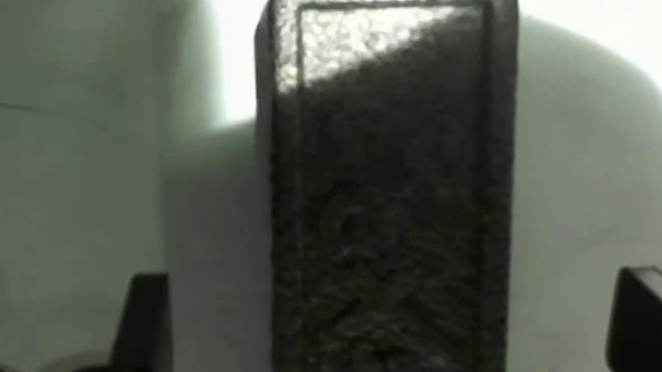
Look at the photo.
* **distance from camera to the point at (207, 239) (cm):** 20.2
* **the point at (23, 10) depth from viewpoint (cm):** 19.6
* **the point at (179, 340) depth (from camera) (cm):** 20.5
* **true distance the point at (244, 44) to the point at (43, 272) (cm):** 7.8
* **the point at (43, 272) z-depth (cm):** 20.4
* **the point at (244, 44) observed depth (cm):** 19.6
* **camera range to the point at (0, 329) (cm):** 20.5
